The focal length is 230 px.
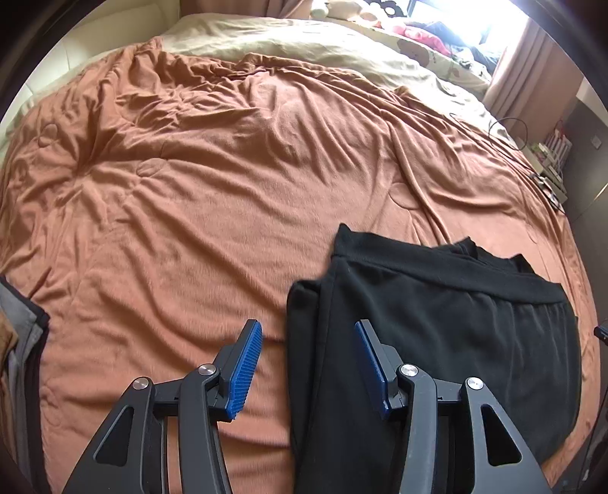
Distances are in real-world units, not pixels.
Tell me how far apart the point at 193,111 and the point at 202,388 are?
440mm

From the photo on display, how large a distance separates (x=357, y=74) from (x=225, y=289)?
23.82 inches

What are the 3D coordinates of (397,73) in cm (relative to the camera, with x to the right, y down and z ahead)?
(30.4, -62.4, 53.6)

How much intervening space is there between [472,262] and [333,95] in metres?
0.401

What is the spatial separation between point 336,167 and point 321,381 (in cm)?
27.4

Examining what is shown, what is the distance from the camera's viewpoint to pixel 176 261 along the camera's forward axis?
213 millimetres

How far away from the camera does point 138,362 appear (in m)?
0.155

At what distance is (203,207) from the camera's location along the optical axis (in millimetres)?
253

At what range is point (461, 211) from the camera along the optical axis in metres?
0.314

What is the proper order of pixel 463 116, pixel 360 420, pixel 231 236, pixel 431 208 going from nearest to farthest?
pixel 360 420 → pixel 231 236 → pixel 431 208 → pixel 463 116

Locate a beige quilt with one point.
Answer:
(304, 42)

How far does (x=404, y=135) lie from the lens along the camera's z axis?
1.122 feet

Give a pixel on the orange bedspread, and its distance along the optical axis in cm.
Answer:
(190, 182), 26.8 cm

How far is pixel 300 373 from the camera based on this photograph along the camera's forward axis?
0.169 metres

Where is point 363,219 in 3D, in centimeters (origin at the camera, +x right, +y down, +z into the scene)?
(7.0, -5.3, 27.4)

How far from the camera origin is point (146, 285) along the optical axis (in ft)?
0.629

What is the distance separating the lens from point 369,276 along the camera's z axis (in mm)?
214

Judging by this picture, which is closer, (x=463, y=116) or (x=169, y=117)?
(x=169, y=117)
